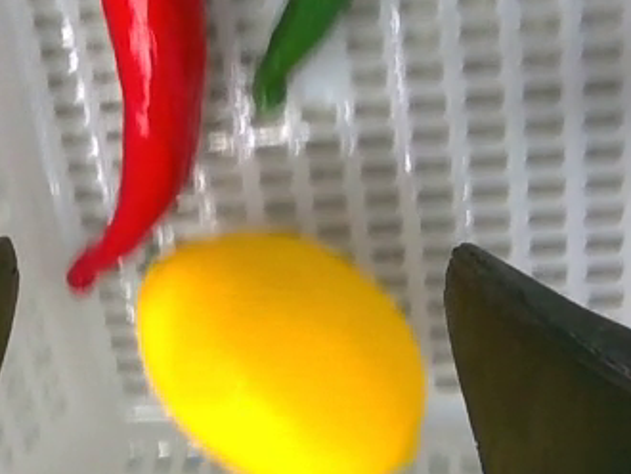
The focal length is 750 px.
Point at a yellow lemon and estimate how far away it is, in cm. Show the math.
Location: (285, 364)
Edge pixels: (172, 418), (395, 307)
Size in the image = sqrt((395 - 172)^2 + (418 - 307)^2) = 249 px
Real size: about 7.0 cm
Depth = focal length * real size / size in the image = 750 * 7.0 / 249 = 21.1 cm
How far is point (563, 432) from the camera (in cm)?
9.2
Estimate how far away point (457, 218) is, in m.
0.226
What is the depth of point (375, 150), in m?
0.224
